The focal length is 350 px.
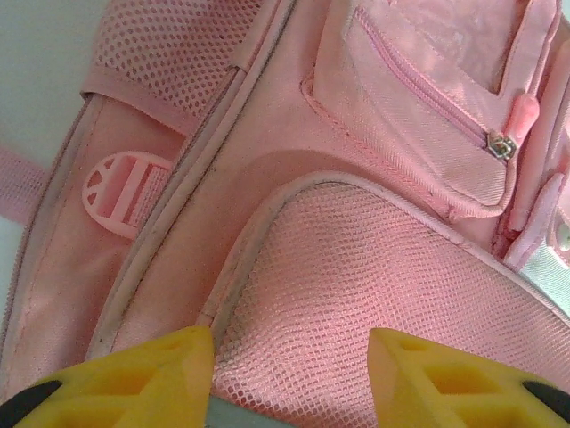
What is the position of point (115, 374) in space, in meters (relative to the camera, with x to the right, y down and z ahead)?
(-0.032, 0.030, 0.067)

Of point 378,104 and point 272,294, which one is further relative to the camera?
point 378,104

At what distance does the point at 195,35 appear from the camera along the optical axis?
11.5 centimetres

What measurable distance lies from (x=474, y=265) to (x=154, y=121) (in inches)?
5.51

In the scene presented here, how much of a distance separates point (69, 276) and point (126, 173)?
0.04 metres

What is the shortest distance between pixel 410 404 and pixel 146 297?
0.234 feet

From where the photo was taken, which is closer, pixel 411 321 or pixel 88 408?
pixel 88 408

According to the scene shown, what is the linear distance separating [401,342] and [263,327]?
0.04 meters

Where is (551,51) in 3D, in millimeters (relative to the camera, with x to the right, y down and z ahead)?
(142, -87, 185)

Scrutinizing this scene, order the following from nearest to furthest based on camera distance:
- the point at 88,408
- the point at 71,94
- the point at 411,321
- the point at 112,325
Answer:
the point at 88,408, the point at 112,325, the point at 411,321, the point at 71,94

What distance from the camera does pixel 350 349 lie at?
0.11 metres

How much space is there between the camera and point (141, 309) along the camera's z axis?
3.84 inches

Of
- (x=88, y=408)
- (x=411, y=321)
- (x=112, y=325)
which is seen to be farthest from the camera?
(x=411, y=321)

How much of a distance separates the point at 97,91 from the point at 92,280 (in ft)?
0.19

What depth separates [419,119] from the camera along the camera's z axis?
0.14m

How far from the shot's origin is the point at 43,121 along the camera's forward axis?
0.503ft

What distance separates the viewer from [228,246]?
0.11 m

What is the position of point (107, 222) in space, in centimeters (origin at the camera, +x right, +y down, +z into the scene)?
(-5.2, 0.2, 10.4)

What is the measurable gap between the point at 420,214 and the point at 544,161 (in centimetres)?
8.4

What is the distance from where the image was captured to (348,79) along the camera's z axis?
127 millimetres

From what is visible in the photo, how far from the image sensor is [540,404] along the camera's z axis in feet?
0.20

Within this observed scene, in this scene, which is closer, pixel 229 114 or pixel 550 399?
pixel 550 399

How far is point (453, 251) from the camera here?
0.15 meters
